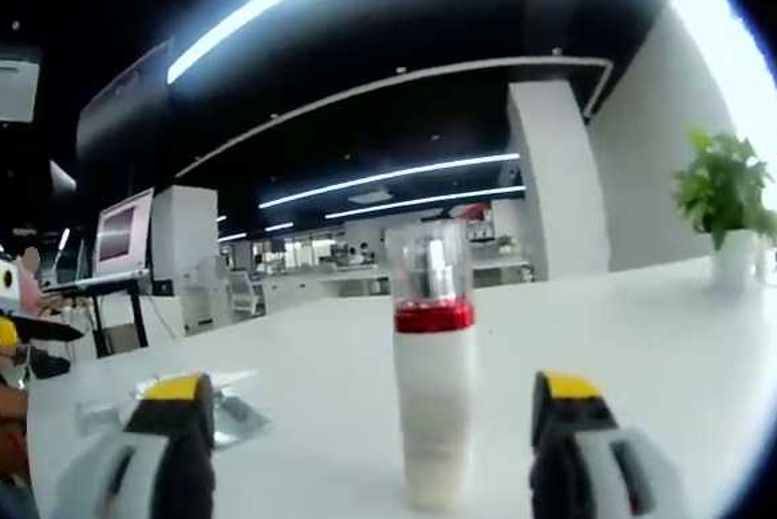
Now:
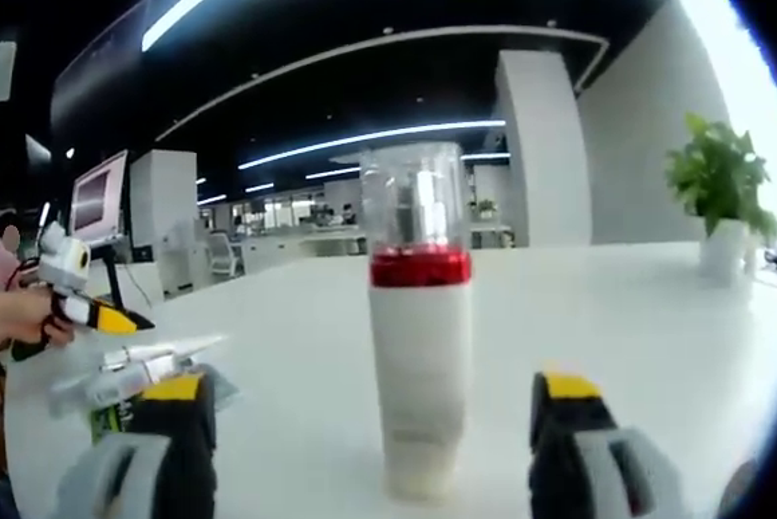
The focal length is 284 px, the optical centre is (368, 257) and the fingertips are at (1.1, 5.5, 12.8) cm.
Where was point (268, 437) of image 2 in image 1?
[295, 462]
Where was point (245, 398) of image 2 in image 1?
[274, 429]
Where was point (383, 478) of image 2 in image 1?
[402, 494]
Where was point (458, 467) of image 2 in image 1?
[468, 479]
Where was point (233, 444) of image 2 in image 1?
[258, 468]
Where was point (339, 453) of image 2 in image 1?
[360, 475]
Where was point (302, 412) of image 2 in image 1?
[327, 441]
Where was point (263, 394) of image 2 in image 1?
[289, 425]
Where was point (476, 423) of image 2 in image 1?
[485, 441]
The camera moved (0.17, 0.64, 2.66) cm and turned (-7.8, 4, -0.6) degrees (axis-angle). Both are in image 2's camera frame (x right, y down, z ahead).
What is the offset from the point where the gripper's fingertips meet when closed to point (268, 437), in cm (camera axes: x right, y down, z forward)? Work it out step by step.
Same point in image 1: (295, 462)
Lens distortion: too large to triangulate
Estimated depth ≈ 17.2 cm
Right of the camera ≈ -7.5 cm
Down from the camera ≈ 13.6 cm
From the fingertips = (right, down, depth) - fingertips = (-7.5, 13.6, 17.2) - (1.1, 5.5, 12.8) = (-8.6, 8.1, 4.4) cm
Is that point where the fingertips would close? no
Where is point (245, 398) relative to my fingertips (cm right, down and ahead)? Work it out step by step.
Same point in image 1: (274, 429)
Lens distortion: too large to triangulate
Estimated depth ≈ 22.6 cm
Right of the camera ≈ -11.6 cm
Down from the camera ≈ 13.4 cm
From the fingertips = (right, down, depth) - fingertips = (-11.6, 13.4, 22.6) - (1.1, 5.5, 12.8) = (-12.7, 7.9, 9.8) cm
Is that point where the fingertips would close? no
